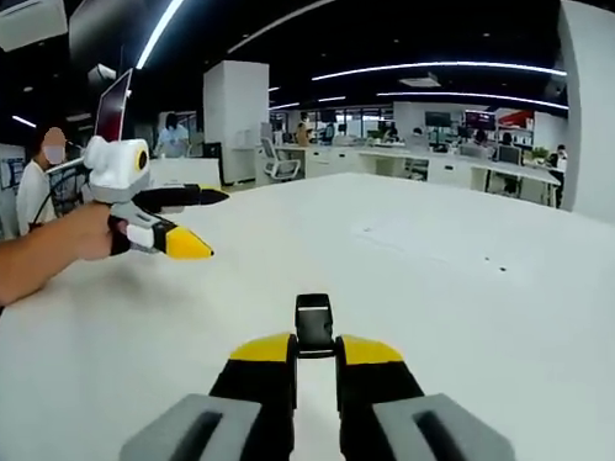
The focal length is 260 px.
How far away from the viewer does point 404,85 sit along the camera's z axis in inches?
172.54

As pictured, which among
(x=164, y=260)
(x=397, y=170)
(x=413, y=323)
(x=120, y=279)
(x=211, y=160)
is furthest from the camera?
(x=397, y=170)

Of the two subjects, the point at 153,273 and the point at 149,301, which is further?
the point at 153,273

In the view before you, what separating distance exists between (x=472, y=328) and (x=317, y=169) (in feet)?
9.553

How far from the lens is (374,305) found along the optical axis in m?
0.238

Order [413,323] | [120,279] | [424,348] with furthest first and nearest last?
[120,279]
[413,323]
[424,348]

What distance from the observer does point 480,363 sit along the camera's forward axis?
148 millimetres

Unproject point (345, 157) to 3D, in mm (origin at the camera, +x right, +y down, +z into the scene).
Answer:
(412, -796, 2716)

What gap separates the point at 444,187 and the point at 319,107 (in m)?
4.879

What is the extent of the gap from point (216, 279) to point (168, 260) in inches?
4.18

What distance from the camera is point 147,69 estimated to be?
370.1 cm

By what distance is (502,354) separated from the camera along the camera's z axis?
0.148 metres

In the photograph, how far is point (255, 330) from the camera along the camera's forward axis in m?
0.210

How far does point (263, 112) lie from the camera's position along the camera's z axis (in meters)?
4.649

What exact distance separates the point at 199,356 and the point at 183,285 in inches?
4.87

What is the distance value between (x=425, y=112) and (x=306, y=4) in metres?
3.168

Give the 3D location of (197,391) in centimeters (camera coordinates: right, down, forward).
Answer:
(-7.8, 11.4, 14.5)

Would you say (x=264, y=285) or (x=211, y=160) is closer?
(x=264, y=285)

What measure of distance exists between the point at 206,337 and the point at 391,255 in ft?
0.813

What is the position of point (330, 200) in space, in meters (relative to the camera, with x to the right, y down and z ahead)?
(0.056, -0.073, 0.620)

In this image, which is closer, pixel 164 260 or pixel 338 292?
pixel 338 292

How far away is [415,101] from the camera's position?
4491mm

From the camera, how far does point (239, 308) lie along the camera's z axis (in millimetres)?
240
